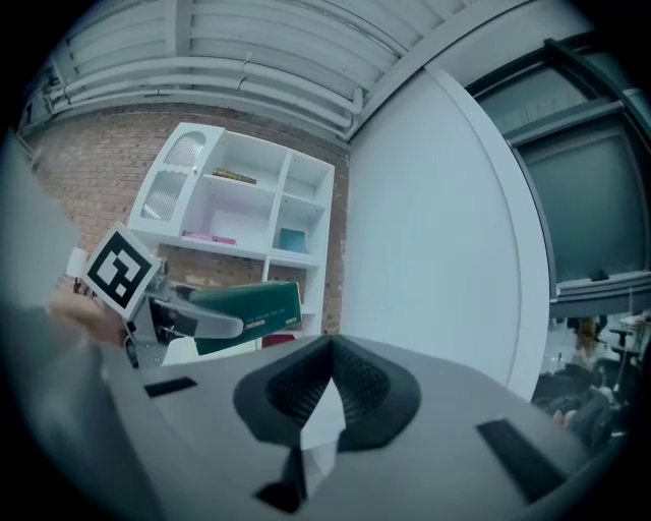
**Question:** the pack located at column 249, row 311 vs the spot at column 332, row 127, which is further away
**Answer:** The spot at column 332, row 127 sits farther back.

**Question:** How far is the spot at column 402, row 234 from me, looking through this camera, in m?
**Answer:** About 0.784 m from the camera.

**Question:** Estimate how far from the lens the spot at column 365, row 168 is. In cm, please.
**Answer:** Estimated at 117.5 cm.

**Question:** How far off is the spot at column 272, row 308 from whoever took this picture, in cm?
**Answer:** Around 20.2 cm.

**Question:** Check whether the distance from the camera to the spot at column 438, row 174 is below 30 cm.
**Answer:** no

